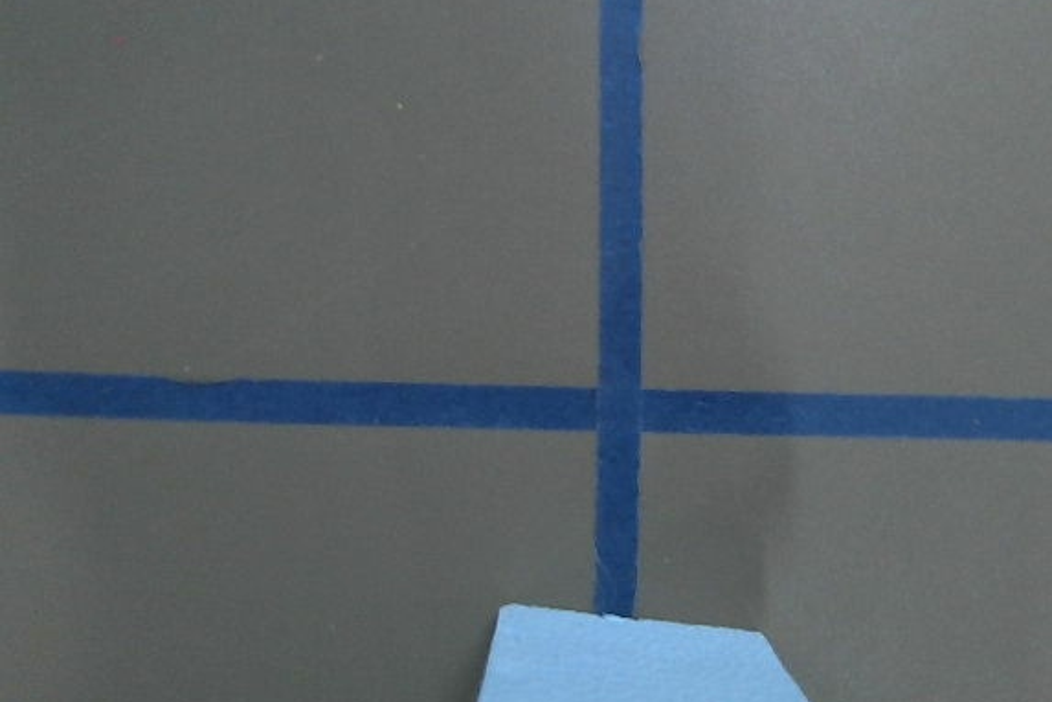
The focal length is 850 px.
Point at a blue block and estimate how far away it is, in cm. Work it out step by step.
Pixel: (584, 693)
Edge pixels: (481, 688), (797, 688)
Apparent size = 797 - 481 = 316 px
True size: about 5.9 cm
Depth = focal length * true size / apparent size = 850 * 5.9 / 316 = 15.9 cm
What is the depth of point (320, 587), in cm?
19.3
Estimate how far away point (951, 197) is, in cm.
19.7
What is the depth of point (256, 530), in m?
0.193
